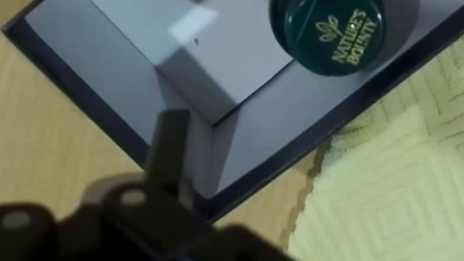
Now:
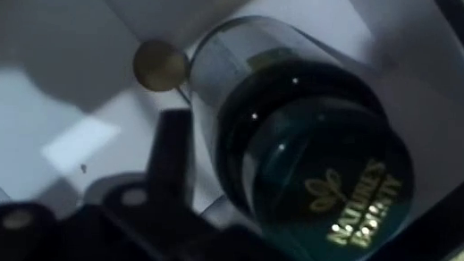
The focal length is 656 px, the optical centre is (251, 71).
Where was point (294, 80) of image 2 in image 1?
out of view
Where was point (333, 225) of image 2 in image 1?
[335, 50]
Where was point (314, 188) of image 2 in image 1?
[321, 27]
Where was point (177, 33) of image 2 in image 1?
out of view
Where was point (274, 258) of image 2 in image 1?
on the gripper
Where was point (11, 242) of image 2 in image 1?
on the gripper
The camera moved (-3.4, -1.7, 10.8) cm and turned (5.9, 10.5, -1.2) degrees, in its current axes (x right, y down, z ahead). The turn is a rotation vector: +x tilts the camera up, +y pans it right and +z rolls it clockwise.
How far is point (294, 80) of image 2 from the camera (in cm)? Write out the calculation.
Match in image 1: out of view, so can't triangulate
Depth by eye ≈ 17.2 cm
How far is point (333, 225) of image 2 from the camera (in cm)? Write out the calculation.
Match in image 1: (335, 50)
Lens distortion: small
With the camera's turn undone = (335, 50) rotated by (-5.9, -10.5, 1.2) degrees = (214, 118)
Parallax in x = 214 - 333 = -119 px
Pixels from centre = 214 - 251 = -37 px
Depth = (focal length × move right - pixels from centre × move ahead) / parallax = (656 × (-3.4) - (-37) × 10.8) / (-119) = (-2230.4 - (-399.6)) / (-119) = -1830.8 / (-119) = 15.4 cm
